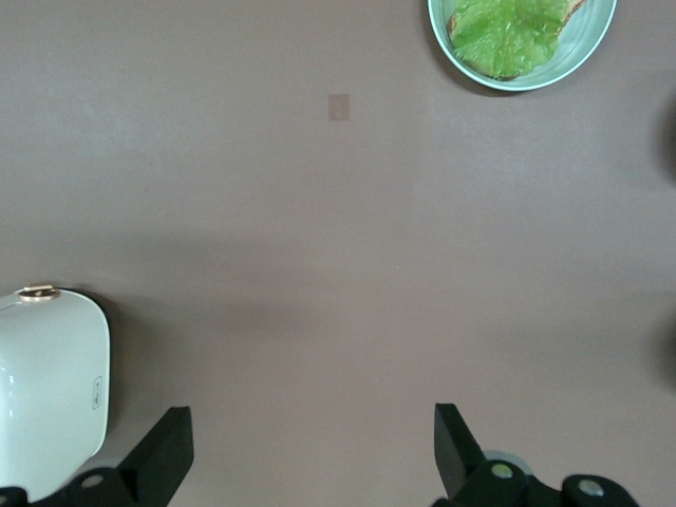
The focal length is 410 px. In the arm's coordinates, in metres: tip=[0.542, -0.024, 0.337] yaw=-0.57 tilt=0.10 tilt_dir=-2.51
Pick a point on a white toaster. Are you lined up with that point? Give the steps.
White toaster: pixel (55, 335)
Where the gripper would land: (343, 257)
Gap right in the image ≈ -0.303 m
Gap up in the image ≈ -0.060 m
Image right, in the arm's axes = (cos(yaw), sin(yaw)) = (cos(-0.57), sin(-0.57)) = (0.842, -0.540)
Image up, in the arm's axes = (-sin(yaw), cos(yaw)) = (0.540, 0.842)
Move = gap right · image right + gap up · image up = -0.303 · (0.842, -0.540) + (-0.060) · (0.540, 0.842) = (-0.288, 0.113) m
New position = tip + move = (0.542, -0.024) + (-0.288, 0.113) = (0.254, 0.089) m
Length of the move = √((-0.288)² + 0.113²) = 0.309 m
Lined up (within 0.02 m)? 0.309 ≥ 0.02, so no
